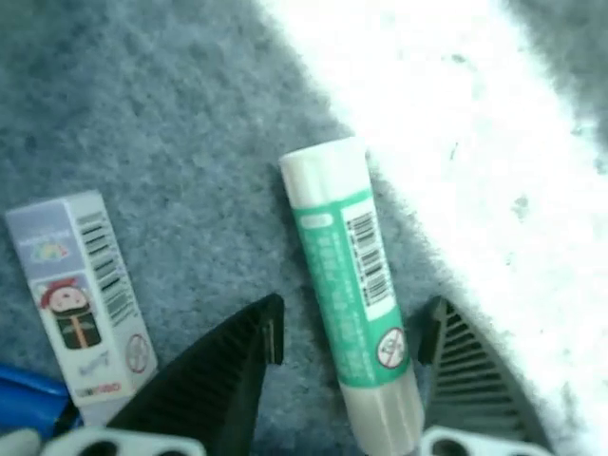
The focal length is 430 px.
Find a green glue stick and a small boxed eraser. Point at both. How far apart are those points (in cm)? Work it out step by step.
Green glue stick: at (349, 284), depth ≈ 10.0 cm
Small boxed eraser: at (84, 305), depth ≈ 10.1 cm
Difference across the image ≈ 6.2 cm
Depth difference = 10.1 - 10.0 = 0.1 cm
Straight-line distance = √(difference across the image² + depth difference²) = √(6.2² + 0.1²) = 6.2 cm
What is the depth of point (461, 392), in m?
0.087
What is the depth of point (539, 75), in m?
0.109
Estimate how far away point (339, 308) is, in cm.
10.2
